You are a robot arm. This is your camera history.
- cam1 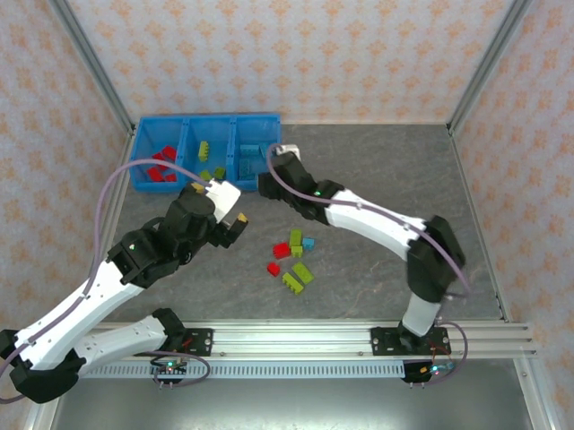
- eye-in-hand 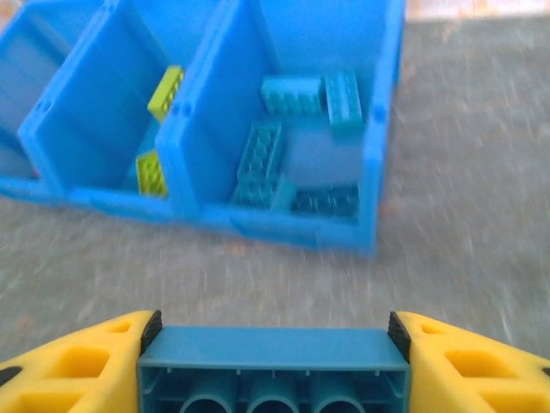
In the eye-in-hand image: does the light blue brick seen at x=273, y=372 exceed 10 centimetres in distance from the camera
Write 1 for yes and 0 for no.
0
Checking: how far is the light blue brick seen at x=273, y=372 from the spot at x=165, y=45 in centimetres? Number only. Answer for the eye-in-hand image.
43.9
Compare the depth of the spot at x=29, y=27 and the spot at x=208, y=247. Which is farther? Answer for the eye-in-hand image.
spot at x=29, y=27
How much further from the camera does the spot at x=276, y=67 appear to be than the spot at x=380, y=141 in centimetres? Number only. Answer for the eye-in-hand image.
18.8
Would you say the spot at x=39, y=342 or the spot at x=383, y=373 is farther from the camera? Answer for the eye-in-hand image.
spot at x=39, y=342
